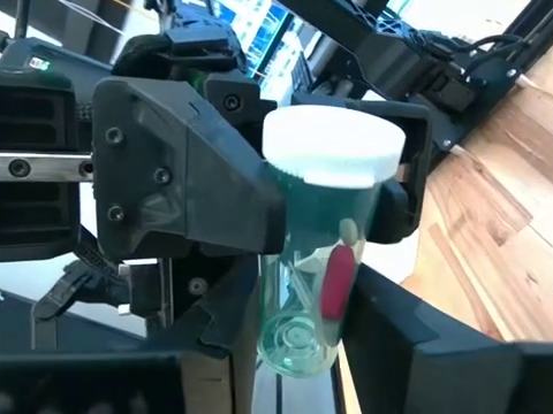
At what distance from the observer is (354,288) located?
8.6 centimetres

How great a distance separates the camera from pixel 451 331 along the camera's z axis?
0.210 feet

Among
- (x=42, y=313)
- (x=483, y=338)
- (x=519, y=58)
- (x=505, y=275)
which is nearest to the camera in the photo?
(x=483, y=338)

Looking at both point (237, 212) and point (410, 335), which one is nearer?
point (410, 335)

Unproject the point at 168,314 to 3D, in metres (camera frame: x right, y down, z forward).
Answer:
(-0.046, 0.046, 0.159)

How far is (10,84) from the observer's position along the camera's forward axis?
0.113m

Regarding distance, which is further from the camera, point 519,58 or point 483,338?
point 519,58

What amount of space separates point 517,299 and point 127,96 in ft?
1.247

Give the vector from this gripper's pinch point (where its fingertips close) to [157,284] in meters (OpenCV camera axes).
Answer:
(-0.060, 0.016, 0.053)

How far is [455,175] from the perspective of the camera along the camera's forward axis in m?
0.502

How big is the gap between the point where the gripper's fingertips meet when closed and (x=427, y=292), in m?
0.394

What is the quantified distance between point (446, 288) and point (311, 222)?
0.408 metres

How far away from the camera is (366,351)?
7.8 centimetres

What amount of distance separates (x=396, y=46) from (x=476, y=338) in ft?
1.483

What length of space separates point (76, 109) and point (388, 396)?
12.5cm

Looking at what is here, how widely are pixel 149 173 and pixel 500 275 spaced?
1.250 ft

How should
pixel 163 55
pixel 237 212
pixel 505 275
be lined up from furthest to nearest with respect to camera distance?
pixel 505 275, pixel 163 55, pixel 237 212

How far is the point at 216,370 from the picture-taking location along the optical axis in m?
0.051

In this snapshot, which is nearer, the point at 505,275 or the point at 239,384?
the point at 239,384

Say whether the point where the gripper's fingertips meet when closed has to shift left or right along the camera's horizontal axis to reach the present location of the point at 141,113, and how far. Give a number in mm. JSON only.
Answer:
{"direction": "left", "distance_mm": 46}

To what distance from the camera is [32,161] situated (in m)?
0.124

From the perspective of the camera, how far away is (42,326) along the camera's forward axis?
0.576 metres

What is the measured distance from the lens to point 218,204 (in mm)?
92

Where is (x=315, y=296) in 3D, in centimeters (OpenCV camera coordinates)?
(0.9, 2.0, 8.6)

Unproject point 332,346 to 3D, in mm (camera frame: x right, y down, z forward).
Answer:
(14, 35, 94)

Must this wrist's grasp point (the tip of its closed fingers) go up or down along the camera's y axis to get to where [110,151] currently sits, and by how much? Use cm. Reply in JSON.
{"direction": "up", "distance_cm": 3.5}

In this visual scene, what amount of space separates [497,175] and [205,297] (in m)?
0.455
